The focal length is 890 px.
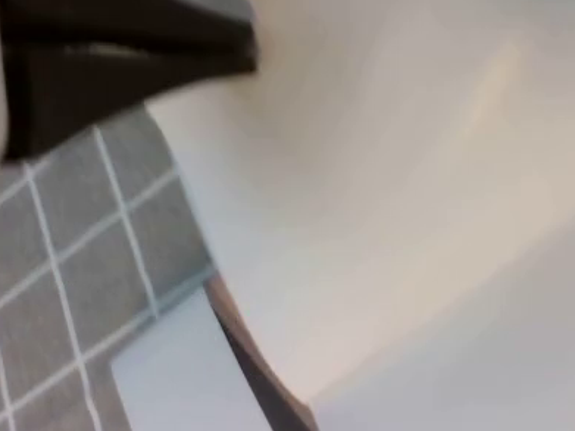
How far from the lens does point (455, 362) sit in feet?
0.765

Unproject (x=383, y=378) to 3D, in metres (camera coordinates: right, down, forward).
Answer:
(0.026, 0.045, 0.245)

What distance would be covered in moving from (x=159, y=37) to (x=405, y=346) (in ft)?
0.344

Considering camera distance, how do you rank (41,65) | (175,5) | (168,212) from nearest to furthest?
(41,65), (175,5), (168,212)

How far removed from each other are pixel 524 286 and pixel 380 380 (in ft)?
0.156

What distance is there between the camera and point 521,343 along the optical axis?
8.83 inches

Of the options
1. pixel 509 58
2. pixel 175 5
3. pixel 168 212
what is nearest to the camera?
pixel 175 5

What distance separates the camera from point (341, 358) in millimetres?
254

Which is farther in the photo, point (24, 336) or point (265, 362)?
point (24, 336)

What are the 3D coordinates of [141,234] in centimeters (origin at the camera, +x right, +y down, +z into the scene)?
(-5.6, 0.7, 34.7)

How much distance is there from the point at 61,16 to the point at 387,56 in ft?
0.379

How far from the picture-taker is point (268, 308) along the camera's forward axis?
0.272 meters

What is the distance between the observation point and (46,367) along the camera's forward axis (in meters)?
0.352

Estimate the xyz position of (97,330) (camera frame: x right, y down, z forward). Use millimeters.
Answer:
(-73, 44, 343)

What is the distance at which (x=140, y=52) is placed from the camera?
0.689ft

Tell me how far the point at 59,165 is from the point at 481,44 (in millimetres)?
200

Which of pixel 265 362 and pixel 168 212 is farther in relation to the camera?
pixel 168 212

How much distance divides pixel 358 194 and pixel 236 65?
5.5 cm

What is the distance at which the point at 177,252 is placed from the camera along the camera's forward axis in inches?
13.15

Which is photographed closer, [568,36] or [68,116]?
[68,116]

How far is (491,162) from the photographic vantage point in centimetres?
24.6

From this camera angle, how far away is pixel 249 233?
282mm
